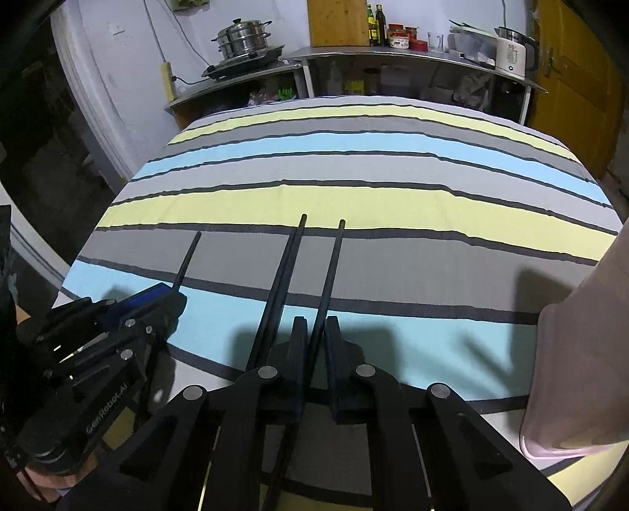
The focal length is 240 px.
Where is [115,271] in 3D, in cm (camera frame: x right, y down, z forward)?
(-19.8, 0.8, 18.4)

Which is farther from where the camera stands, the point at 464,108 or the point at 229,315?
the point at 464,108

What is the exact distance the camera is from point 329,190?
18.6cm

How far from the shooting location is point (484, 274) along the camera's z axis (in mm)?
122

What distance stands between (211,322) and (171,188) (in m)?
0.194

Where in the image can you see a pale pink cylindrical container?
[570,354]

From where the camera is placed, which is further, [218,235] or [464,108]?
[464,108]

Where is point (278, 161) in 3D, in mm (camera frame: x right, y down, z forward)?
(-34, -101, 226)

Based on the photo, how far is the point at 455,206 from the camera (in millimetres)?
156

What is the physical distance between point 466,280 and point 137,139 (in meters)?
1.299

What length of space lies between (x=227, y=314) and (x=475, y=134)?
332mm

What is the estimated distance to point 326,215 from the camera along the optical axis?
0.170m

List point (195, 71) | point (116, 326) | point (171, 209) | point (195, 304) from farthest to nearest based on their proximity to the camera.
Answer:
point (195, 71) → point (171, 209) → point (195, 304) → point (116, 326)

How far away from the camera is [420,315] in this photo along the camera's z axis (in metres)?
0.117

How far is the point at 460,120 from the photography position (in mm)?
246

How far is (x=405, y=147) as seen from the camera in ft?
0.680

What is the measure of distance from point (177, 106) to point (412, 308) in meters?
1.386

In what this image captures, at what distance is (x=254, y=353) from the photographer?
123 mm
